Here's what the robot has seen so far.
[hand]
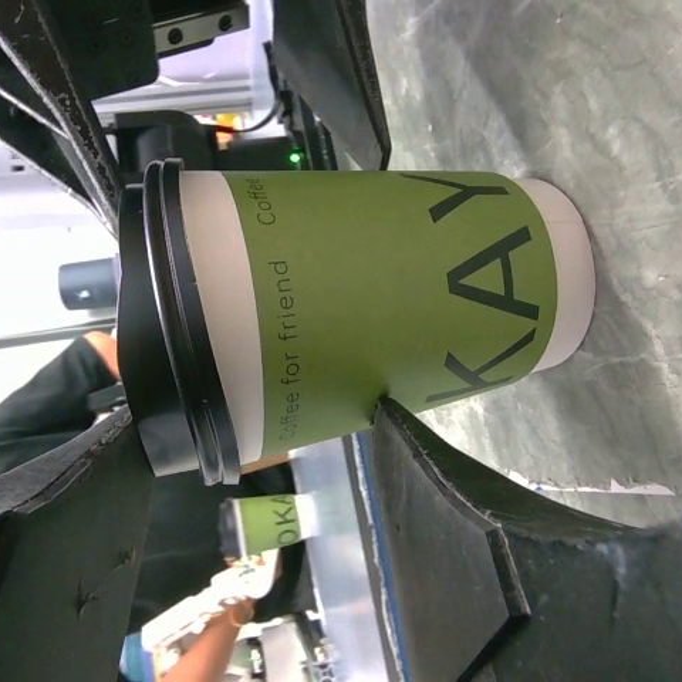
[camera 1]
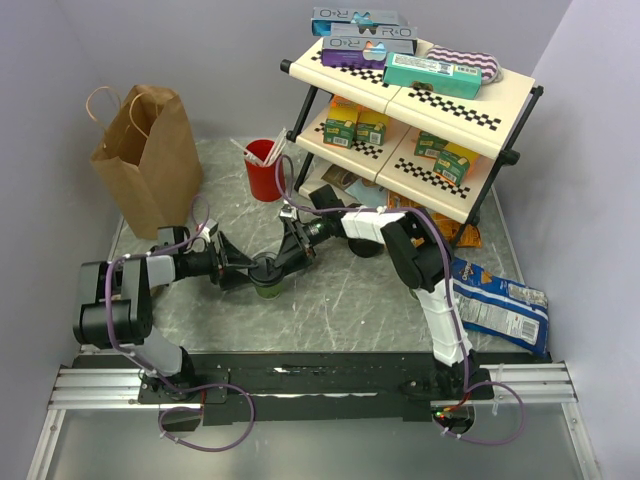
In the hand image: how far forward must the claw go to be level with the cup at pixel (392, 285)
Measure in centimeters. About 1.2 cm
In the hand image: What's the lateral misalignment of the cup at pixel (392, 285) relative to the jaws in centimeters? Right by 2.9 cm
